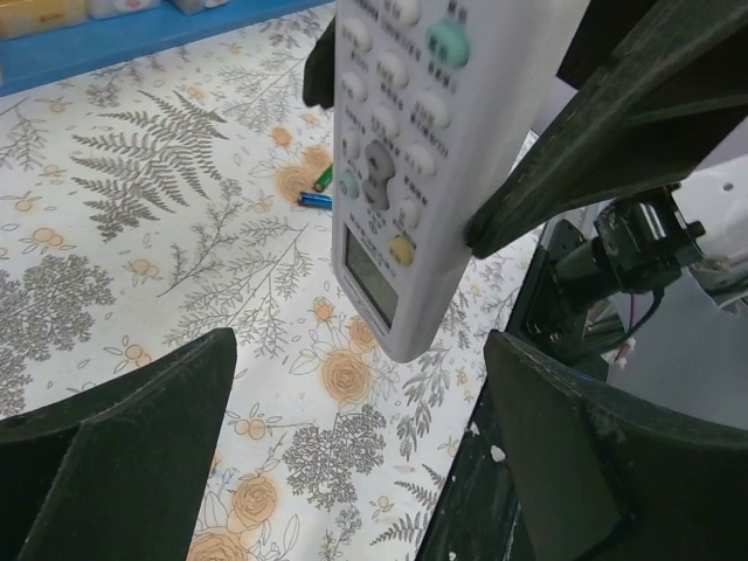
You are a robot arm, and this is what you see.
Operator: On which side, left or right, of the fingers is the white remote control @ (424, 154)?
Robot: right
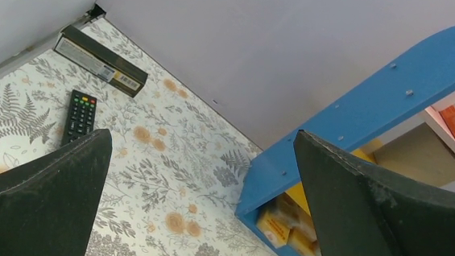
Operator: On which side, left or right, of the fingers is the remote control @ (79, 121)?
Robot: left
